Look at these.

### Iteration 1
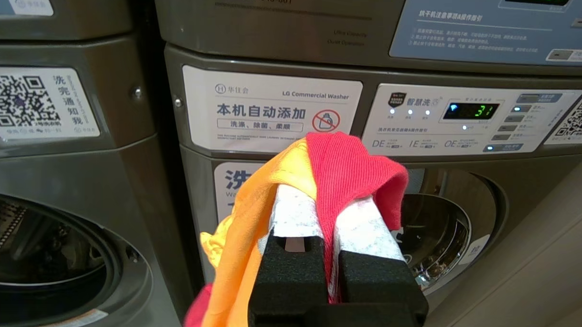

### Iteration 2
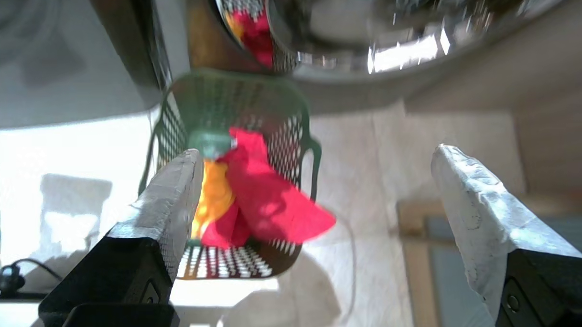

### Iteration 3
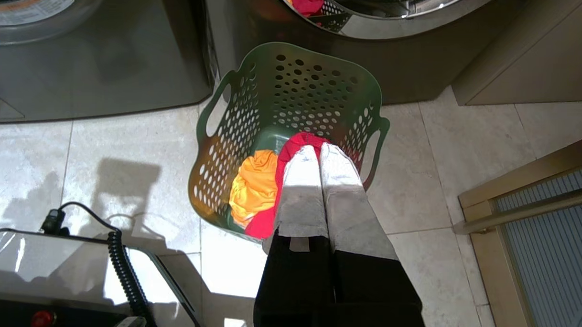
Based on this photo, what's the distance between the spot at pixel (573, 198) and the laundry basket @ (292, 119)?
around 56.7 cm
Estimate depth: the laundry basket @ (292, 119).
around 77.5 cm
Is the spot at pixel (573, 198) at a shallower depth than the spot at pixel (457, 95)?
yes
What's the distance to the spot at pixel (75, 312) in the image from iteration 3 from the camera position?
around 49.3 cm
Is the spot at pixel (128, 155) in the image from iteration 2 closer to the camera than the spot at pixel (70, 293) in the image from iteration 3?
no
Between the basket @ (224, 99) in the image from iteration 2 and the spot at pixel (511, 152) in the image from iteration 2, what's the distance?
around 103.7 cm
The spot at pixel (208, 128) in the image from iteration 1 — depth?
around 35.9 cm
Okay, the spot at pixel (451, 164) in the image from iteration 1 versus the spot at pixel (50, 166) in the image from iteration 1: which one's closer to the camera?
the spot at pixel (50, 166) in the image from iteration 1
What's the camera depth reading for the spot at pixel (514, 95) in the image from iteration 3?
around 89.6 cm
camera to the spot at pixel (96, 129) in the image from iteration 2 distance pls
around 77.1 cm
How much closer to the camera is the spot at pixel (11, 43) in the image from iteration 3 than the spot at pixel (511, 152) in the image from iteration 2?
52.0 cm
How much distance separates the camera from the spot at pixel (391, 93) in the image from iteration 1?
around 34.9 cm
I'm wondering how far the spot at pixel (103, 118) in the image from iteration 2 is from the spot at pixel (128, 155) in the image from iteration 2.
around 11.0 cm
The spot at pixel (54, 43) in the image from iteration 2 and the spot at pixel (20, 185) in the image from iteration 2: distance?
around 46.0 cm
